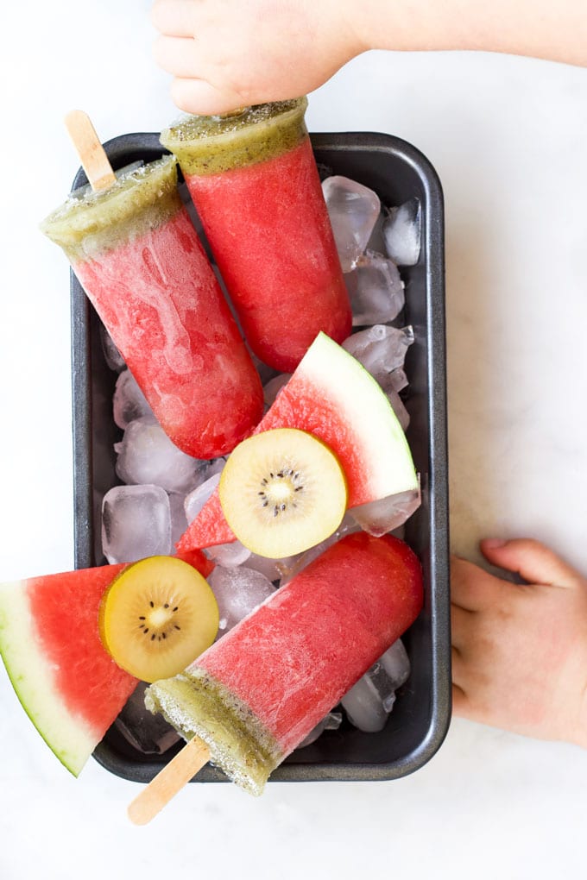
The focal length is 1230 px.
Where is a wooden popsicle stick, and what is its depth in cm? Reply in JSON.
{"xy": [169, 782], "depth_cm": 47.2}
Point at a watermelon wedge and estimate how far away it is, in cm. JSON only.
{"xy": [339, 426], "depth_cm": 49.9}
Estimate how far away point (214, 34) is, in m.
0.46
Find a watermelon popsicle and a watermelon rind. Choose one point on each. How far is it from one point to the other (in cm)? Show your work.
Watermelon popsicle: pixel (163, 304), depth ≈ 49.0 cm
Watermelon rind: pixel (362, 415), depth ≈ 49.4 cm
Difference across the image ≈ 9.1 cm
Depth difference = 49.4 - 49.0 = 0.4 cm
Distance = sqrt(difference across the image^2 + depth difference^2) = sqrt(9.1^2 + 0.4^2) = 9.1 cm
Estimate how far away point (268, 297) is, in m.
0.51
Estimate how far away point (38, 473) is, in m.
0.61
